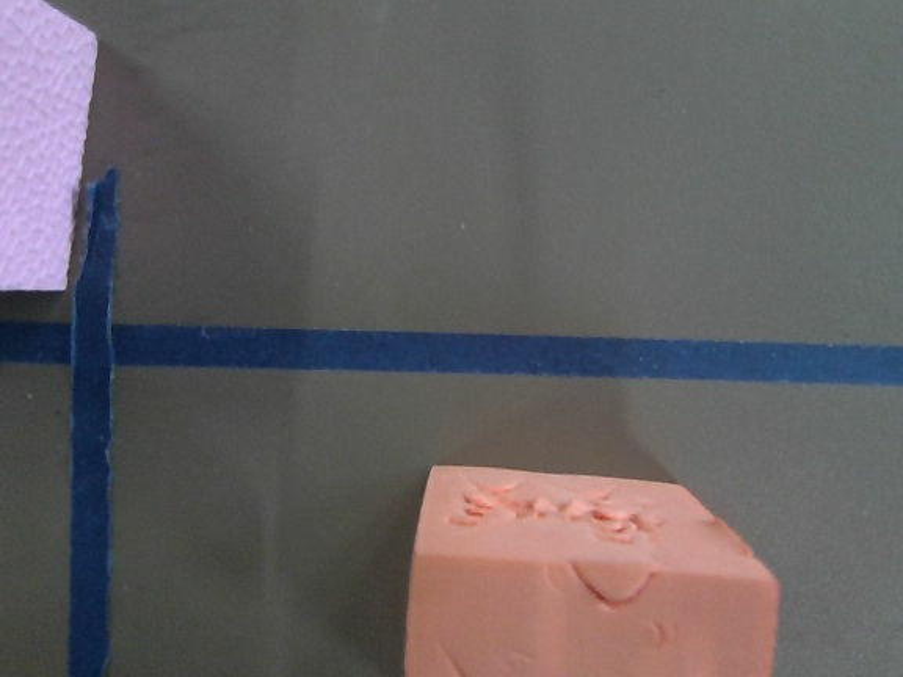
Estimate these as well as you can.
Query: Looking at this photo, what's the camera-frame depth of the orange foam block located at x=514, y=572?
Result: The orange foam block located at x=514, y=572 sits about 11.8 cm away.
